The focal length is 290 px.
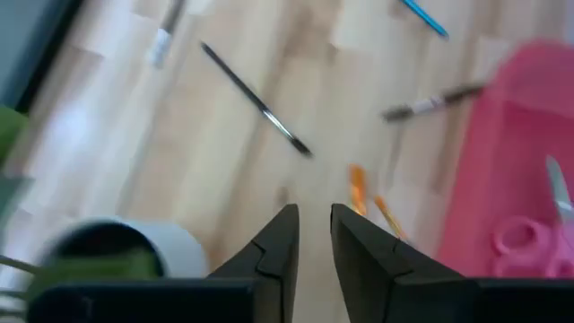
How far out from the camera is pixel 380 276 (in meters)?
0.06

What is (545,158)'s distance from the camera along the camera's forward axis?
236 mm

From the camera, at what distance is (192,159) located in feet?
0.87

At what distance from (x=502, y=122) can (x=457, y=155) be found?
0.160 feet

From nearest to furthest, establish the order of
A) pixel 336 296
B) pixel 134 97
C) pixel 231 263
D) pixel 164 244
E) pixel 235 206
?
pixel 231 263
pixel 164 244
pixel 336 296
pixel 235 206
pixel 134 97

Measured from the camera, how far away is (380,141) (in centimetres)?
25.2

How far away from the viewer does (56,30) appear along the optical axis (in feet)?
0.98

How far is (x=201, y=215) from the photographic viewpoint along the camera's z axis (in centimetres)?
25.4

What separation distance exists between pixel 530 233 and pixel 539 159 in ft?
0.20

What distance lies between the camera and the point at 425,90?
0.844 feet

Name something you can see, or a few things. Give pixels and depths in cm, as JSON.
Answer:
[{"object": "green potted plant", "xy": [117, 247], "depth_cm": 18.2}]

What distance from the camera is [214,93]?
276 millimetres

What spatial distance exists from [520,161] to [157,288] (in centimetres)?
29.0

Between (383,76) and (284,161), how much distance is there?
0.390 ft

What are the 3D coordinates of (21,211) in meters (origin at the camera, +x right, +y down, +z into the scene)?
(-0.251, 0.044, 0.269)

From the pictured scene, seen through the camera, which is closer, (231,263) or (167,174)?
(231,263)

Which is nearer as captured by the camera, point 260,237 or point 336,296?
point 260,237

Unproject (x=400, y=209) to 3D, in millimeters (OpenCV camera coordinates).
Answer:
(92, 37, 239)
